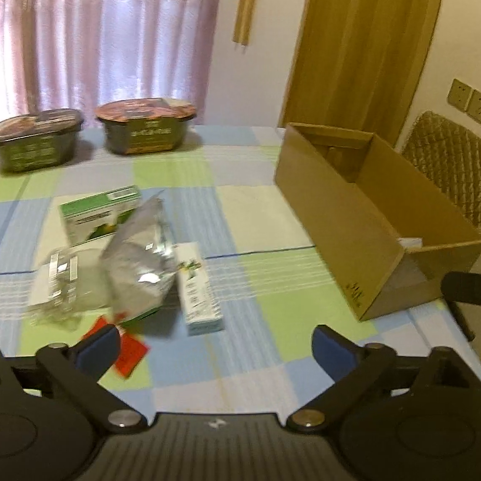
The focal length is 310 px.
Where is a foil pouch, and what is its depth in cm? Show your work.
Pixel: (138, 262)
Opposite edges: (102, 268), (173, 250)
Size in pixels = sqrt((173 - 102)^2 + (268 - 250)^2) = 73 px
Real size: about 8.6 cm
Distance from the camera = focal length * real size / size in pixels = 310 * 8.6 / 73 = 36.5 cm
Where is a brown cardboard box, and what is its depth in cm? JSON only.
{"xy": [358, 197], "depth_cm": 36.1}
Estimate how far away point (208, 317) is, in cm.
33.4
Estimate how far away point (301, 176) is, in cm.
49.5
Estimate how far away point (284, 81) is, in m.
0.762
